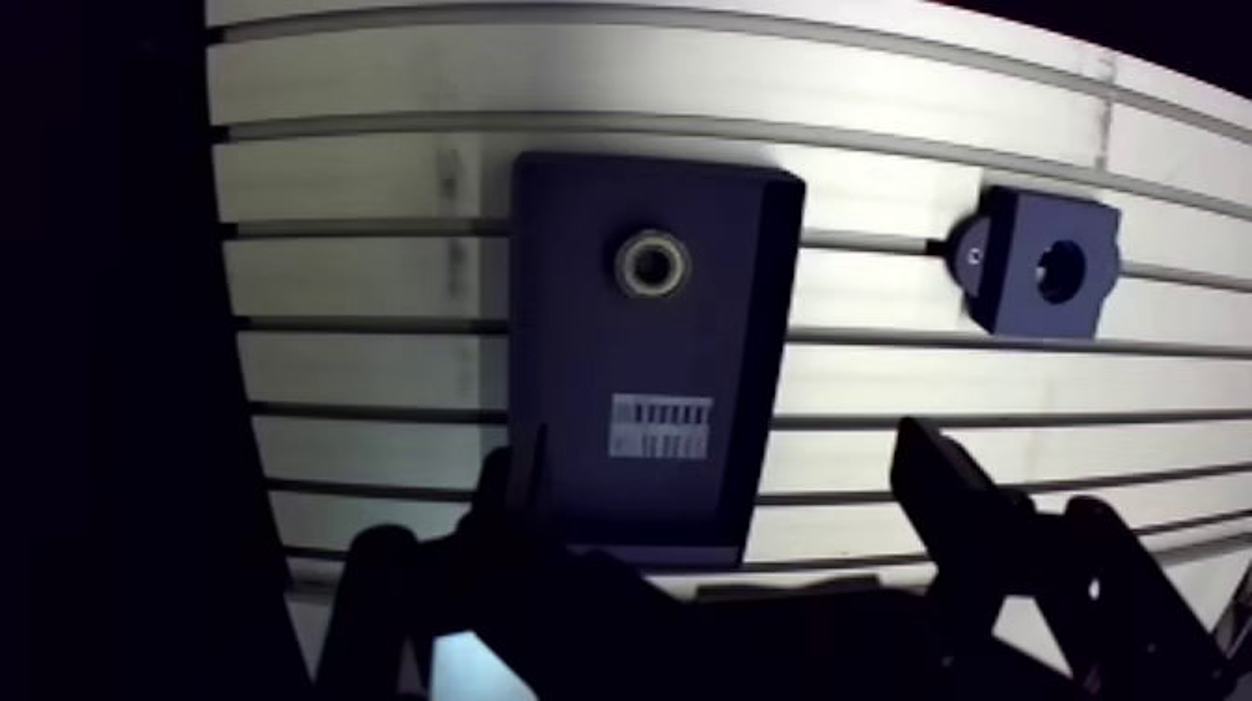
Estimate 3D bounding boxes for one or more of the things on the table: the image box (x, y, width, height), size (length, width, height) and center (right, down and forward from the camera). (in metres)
dark blue block: [948, 188, 172, 149]; [0.104, 0.073, 0.025]; [0.217, -0.048, 0.333] m

